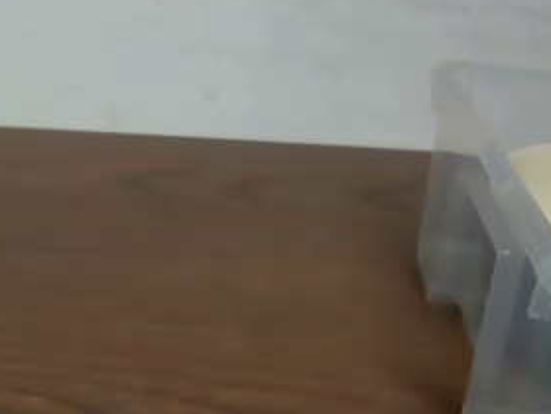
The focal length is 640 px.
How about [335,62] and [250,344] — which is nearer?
[250,344]

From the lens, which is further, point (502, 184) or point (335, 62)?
point (335, 62)

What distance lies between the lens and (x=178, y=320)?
0.380m

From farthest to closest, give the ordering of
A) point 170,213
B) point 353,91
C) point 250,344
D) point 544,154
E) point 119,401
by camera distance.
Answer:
point 353,91
point 170,213
point 544,154
point 250,344
point 119,401

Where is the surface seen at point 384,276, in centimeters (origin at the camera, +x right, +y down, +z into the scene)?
(7.5, 4.9, 44.5)

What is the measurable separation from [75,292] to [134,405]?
0.338 ft

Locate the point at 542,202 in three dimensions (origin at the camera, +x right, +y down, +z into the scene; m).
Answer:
(0.167, -0.003, 0.410)

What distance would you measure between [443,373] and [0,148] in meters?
0.413

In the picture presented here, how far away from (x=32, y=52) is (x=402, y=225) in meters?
0.355

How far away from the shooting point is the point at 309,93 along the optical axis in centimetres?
60.5

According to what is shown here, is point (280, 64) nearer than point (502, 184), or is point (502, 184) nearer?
point (502, 184)

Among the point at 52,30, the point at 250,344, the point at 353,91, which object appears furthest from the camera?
the point at 353,91

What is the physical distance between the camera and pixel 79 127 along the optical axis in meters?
0.602

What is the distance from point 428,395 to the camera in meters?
0.350

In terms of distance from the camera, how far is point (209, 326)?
14.90 inches

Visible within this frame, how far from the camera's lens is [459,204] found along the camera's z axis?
38.1cm

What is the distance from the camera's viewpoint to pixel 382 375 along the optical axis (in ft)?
1.175

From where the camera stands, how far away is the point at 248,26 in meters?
0.570

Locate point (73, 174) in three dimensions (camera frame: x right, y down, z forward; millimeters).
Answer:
(-168, -27, 525)

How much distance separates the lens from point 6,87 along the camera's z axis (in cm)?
57.7

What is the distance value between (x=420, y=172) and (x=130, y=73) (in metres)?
0.282

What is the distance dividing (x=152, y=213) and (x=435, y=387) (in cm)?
24.4

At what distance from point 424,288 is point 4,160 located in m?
0.356
